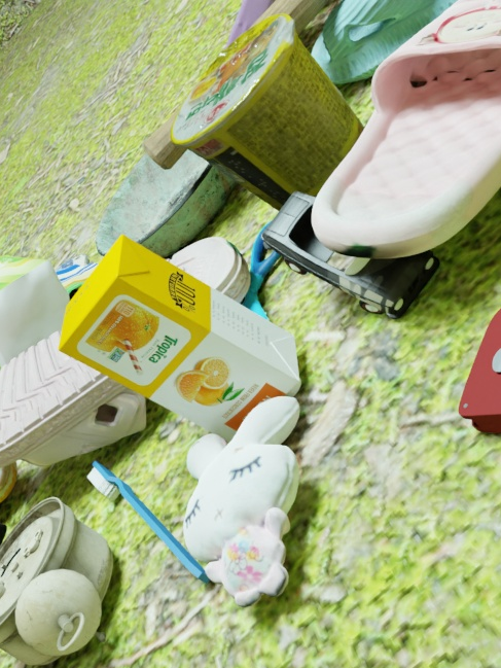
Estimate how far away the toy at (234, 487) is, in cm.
46.4
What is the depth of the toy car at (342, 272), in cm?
49.9
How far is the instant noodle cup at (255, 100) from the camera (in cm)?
58.4
